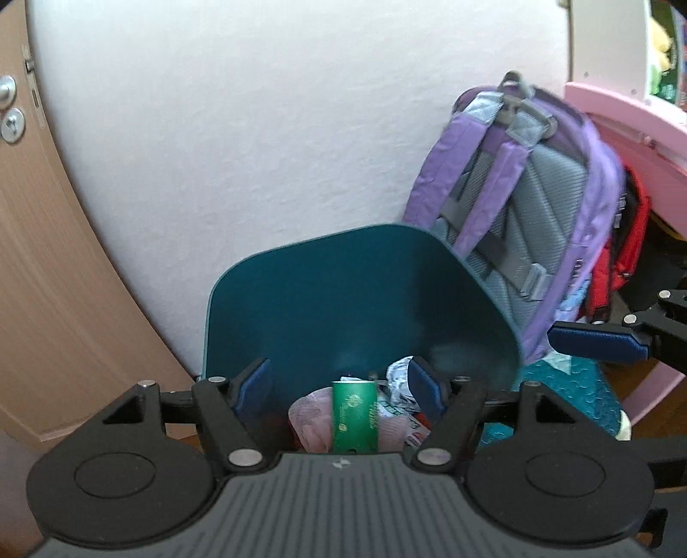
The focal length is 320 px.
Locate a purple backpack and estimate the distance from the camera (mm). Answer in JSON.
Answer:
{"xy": [528, 206], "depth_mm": 331}

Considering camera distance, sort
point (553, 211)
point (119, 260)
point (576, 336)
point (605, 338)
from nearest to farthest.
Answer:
1. point (605, 338)
2. point (576, 336)
3. point (553, 211)
4. point (119, 260)

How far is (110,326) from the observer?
1.744ft

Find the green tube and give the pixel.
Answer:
[355, 422]

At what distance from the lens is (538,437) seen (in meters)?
0.060

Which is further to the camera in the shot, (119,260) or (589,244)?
(119,260)

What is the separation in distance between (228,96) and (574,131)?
18.85 inches

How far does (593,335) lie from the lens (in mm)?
145

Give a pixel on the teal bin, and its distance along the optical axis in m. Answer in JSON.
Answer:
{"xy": [335, 295], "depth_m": 0.373}

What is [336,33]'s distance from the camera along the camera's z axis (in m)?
0.382

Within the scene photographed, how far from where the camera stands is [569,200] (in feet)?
0.930

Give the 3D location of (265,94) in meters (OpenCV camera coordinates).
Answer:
(-0.117, -0.297, 0.431)

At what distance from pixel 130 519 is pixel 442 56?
0.609m

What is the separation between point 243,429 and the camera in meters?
0.072

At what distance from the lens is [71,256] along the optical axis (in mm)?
418

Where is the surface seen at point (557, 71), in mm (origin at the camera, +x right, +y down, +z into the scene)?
(442, -434, 434)

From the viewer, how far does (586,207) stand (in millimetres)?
272

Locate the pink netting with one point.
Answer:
(311, 422)

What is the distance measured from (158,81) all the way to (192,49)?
0.242ft

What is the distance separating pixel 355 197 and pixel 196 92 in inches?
13.25

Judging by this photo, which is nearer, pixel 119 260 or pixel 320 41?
pixel 320 41
